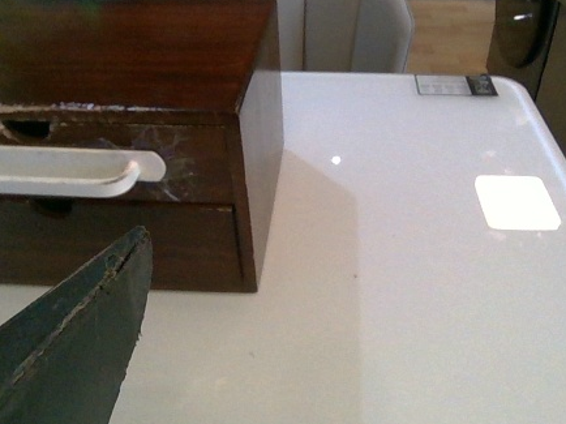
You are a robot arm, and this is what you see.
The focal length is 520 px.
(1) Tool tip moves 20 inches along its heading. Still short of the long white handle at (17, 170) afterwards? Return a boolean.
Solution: false
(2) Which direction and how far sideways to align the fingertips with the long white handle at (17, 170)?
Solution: left 10.3 inches
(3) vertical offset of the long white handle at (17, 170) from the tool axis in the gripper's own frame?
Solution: down 6.6 inches
